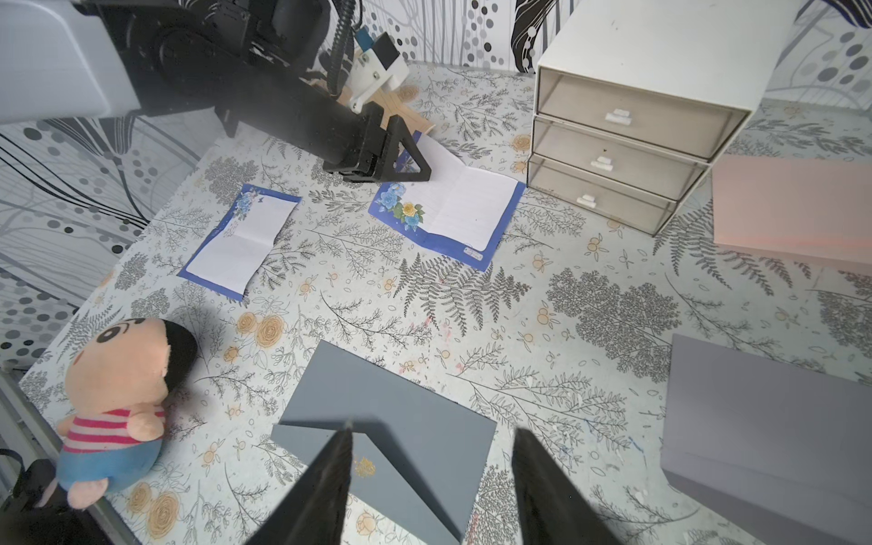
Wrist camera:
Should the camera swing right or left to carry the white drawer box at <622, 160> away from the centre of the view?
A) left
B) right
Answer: A) left
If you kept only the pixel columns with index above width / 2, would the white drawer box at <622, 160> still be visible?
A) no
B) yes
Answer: B) yes
